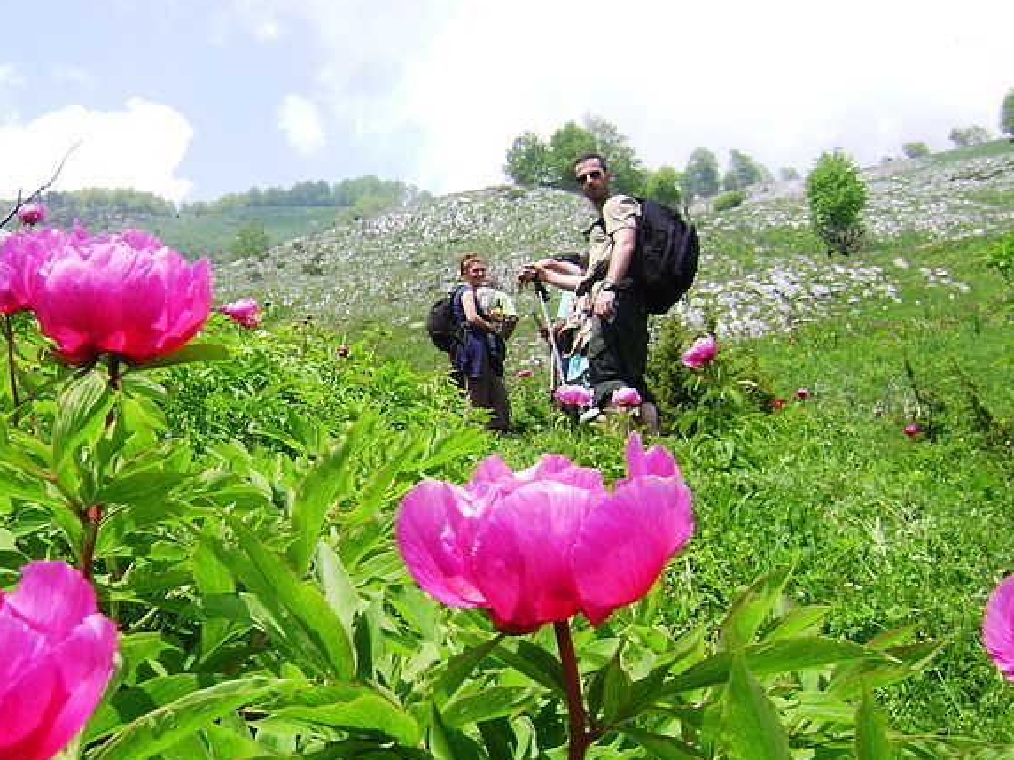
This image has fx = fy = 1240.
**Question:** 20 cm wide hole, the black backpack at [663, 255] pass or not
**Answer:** no

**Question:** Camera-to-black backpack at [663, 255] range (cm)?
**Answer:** 496 cm

